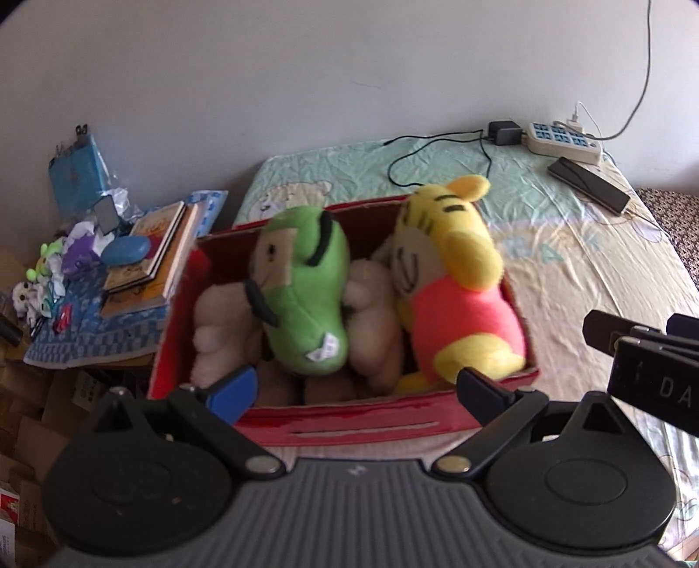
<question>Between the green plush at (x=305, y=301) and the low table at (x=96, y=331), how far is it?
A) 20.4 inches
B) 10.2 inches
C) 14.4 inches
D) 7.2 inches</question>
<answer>A) 20.4 inches</answer>
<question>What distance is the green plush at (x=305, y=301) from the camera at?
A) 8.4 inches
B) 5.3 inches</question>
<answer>A) 8.4 inches</answer>
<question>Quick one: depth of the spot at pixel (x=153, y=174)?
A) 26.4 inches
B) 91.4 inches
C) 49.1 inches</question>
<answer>A) 26.4 inches</answer>
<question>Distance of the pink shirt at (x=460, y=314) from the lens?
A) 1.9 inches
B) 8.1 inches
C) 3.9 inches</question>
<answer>B) 8.1 inches</answer>
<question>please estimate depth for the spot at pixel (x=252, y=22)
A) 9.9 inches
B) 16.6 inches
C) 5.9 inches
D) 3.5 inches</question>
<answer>B) 16.6 inches</answer>
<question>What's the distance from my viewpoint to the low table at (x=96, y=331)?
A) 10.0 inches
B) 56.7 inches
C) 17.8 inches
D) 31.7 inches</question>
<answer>C) 17.8 inches</answer>
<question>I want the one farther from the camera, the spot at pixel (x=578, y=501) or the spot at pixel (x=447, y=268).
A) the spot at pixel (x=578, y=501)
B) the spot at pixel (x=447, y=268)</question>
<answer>B) the spot at pixel (x=447, y=268)</answer>
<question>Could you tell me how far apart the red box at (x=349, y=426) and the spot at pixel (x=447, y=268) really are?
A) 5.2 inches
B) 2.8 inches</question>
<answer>A) 5.2 inches</answer>
